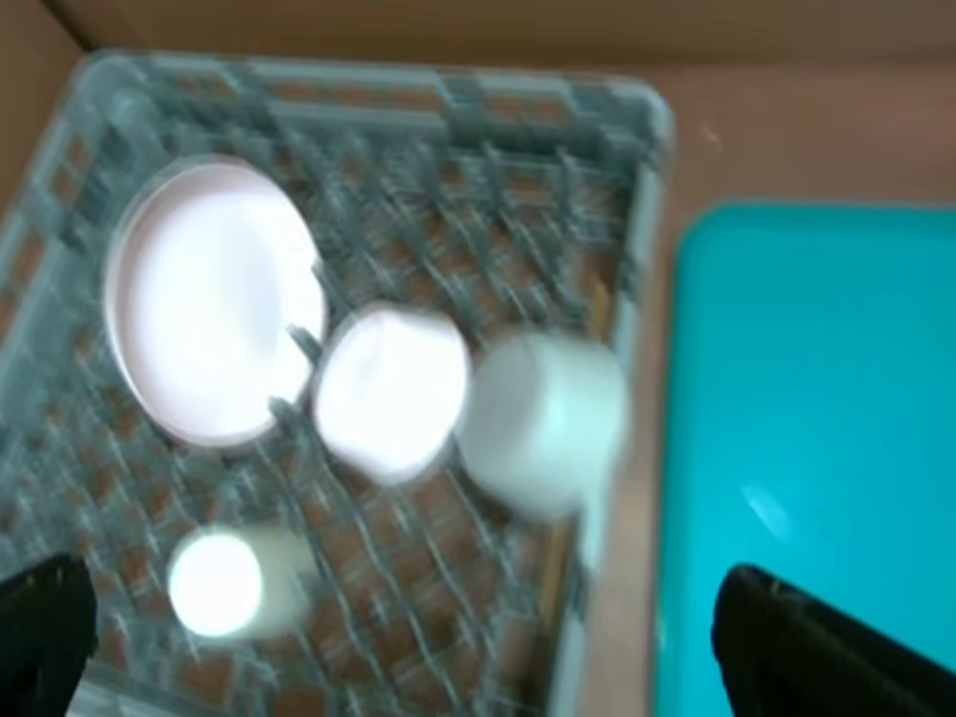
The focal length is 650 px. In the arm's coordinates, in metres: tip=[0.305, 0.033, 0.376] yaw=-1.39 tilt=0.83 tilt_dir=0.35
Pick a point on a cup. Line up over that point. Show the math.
Cup: at (544, 431)
Spot straight below the gripper: (498, 602)
Error right in the image ~ 0.033 m
Error up in the image ~ 0.087 m
Image right, in the arm's axes = (cos(yaw), sin(yaw)) = (cos(-1.39), sin(-1.39)) = (0.180, -0.984)
Image up, in the arm's axes = (-sin(yaw), cos(yaw)) = (0.984, 0.180)
Move = error right * image right + error up * image up = 0.033 * (0.180, -0.984) + 0.087 * (0.984, 0.180) = (0.092, -0.017) m
Target = tip + move = (0.305, 0.033) + (0.092, -0.017) = (0.397, 0.016) m
Distance to move = sqrt(0.092**2 + (-0.017)**2) = 0.094 m
Already lined up (within 0.02 m)? 0.094 >= 0.02, so no
